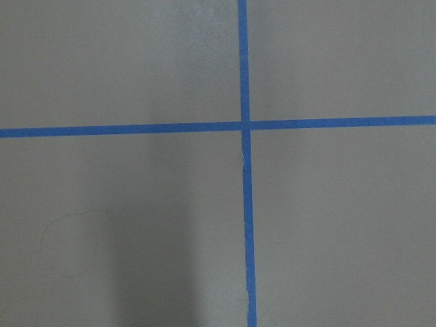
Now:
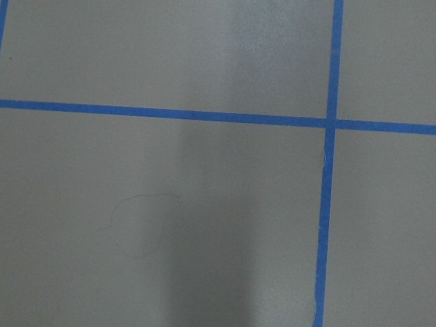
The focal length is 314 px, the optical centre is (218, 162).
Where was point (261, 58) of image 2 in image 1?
[175, 69]
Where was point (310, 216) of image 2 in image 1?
[236, 214]
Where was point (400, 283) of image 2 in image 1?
[321, 265]
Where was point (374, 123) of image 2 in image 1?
[284, 122]
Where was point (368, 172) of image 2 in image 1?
[284, 167]
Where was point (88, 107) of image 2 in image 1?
[5, 131]
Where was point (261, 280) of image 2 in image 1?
[197, 280]
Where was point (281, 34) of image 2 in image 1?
[191, 44]
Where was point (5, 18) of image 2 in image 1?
out of view
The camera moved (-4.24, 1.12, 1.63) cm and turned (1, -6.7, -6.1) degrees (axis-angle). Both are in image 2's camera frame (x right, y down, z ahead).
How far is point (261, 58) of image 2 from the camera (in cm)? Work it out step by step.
Same point in image 1: (175, 69)
Lens distortion: small
With the camera's turn undone = (175, 69) rotated by (-1, 6.7, 6.1) degrees = (222, 74)
Disparity in x = 222 - 261 = -39 px
Pixels from centre = 222 - 218 = 4 px
Depth = (focal length * move right - pixels from centre * move ahead) / disparity = (314 * (-4.24) - 4 * 1.63) / (-39) = (-1331.36 - 6.52) / (-39) = -1337.88 / (-39) = 34.3 cm
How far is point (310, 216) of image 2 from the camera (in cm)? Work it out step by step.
Same point in image 1: (236, 214)
Lens distortion: small
With the camera's turn undone = (236, 214) rotated by (-1, 6.7, 6.1) degrees = (267, 224)
Disparity in x = 267 - 310 = -43 px
Pixels from centre = 267 - 218 = 49 px
Depth = (focal length * move right - pixels from centre * move ahead) / disparity = (314 * (-4.24) - 49 * 1.63) / (-43) = (-1331.36 - 79.87) / (-43) = -1411.23 / (-43) = 32.8 cm
